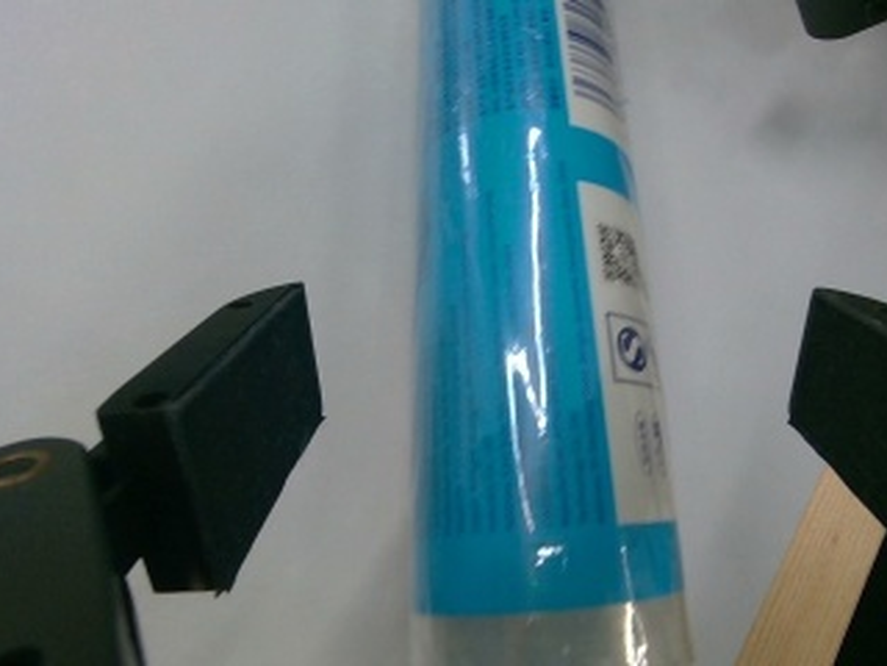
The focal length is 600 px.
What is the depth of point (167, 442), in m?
0.065
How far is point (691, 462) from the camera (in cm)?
17.5
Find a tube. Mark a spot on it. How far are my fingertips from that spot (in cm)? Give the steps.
Where the fingertips would meet: pixel (569, 344), depth ≈ 11.2 cm
Tube: pixel (525, 345), depth ≈ 12.5 cm
Forward = object depth - fingertip depth = 12.5 - 11.2 = 1.3 cm
Right of the fingertips ≈ -0.8 cm
Down from the fingertips ≈ 0.1 cm
Distance = √(forward² + right² + down²) = √(1.3² + (-0.8)² + 0.1²) = 1.5 cm
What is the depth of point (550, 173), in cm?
13.9
